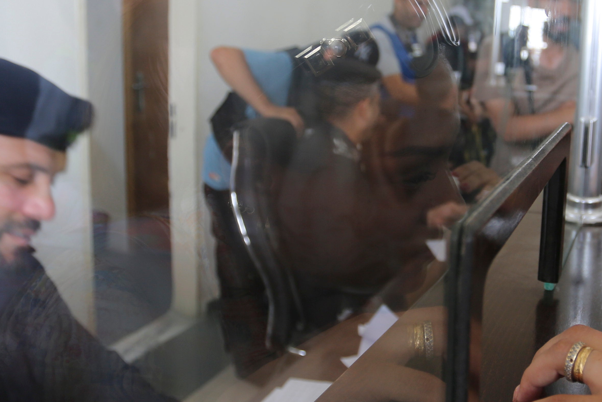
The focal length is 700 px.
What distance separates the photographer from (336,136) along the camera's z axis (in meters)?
1.66

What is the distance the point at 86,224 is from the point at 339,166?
88cm

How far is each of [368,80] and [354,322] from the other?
0.91 metres

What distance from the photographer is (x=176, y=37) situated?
1.28 metres

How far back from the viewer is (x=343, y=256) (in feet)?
5.62

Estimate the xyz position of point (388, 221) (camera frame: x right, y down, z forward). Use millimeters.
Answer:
(215, 48, 1652)

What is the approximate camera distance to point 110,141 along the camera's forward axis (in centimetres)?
98

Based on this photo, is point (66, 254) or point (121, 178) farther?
point (121, 178)

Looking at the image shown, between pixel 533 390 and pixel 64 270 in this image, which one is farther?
pixel 64 270

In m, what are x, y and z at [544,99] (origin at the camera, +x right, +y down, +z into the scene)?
(0.65, -0.27, 1.76)

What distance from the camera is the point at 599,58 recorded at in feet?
4.04

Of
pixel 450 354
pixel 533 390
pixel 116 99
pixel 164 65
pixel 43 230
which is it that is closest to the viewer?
pixel 450 354

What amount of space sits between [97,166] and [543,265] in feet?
1.90

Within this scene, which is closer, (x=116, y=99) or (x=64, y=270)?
(x=64, y=270)

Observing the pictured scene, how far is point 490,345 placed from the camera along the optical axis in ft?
2.31

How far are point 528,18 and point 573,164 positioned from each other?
733 millimetres

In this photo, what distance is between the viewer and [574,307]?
0.82 meters

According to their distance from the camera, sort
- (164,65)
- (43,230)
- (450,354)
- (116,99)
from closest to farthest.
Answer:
(450,354)
(43,230)
(116,99)
(164,65)

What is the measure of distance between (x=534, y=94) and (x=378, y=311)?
40.6 inches

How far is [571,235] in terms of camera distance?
1153 mm

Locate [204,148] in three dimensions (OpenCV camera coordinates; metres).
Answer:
(-0.17, -0.10, 1.37)

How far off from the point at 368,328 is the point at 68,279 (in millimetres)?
362

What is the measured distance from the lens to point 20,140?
30.0 inches
